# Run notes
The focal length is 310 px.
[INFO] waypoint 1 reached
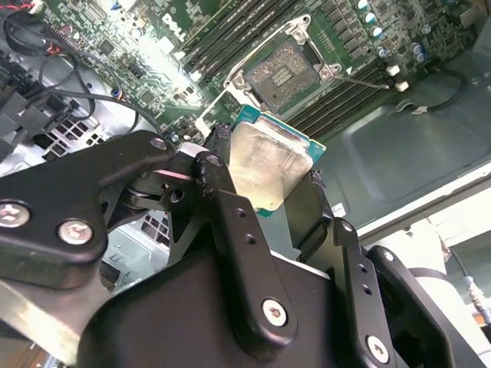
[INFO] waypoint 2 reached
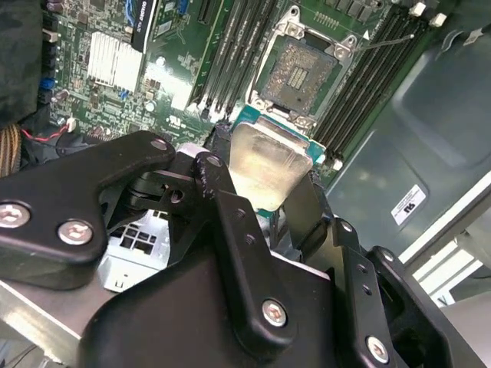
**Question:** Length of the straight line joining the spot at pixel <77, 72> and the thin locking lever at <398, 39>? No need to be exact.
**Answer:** 29 cm

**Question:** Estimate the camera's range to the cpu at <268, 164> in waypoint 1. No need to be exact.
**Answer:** 15 cm

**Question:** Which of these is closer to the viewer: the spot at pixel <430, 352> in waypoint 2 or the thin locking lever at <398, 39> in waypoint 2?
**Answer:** the spot at pixel <430, 352> in waypoint 2

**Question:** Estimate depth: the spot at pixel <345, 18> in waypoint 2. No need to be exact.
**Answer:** 25 cm

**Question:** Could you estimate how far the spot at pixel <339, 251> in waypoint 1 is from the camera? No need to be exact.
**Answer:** 10 cm

